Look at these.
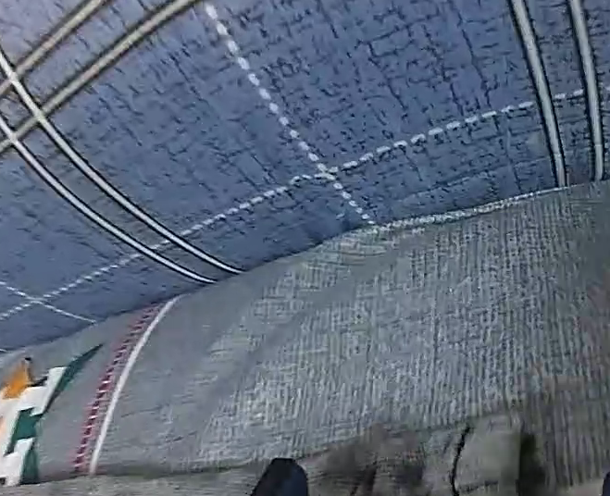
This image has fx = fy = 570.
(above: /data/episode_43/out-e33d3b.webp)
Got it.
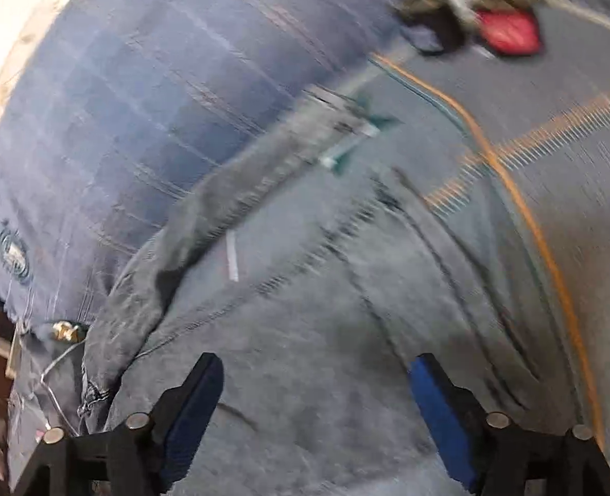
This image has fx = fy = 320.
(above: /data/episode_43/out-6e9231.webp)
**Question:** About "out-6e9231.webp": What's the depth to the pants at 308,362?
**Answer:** 175 millimetres

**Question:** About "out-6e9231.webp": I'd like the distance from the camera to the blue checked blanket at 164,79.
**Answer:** 373 millimetres

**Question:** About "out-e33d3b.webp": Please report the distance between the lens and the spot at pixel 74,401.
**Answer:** 219 millimetres

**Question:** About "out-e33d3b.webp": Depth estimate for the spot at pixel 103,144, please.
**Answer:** 171 millimetres

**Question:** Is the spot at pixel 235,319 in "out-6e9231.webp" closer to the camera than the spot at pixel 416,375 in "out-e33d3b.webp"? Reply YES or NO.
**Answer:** NO

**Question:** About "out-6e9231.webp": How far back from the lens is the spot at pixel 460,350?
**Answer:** 124 millimetres

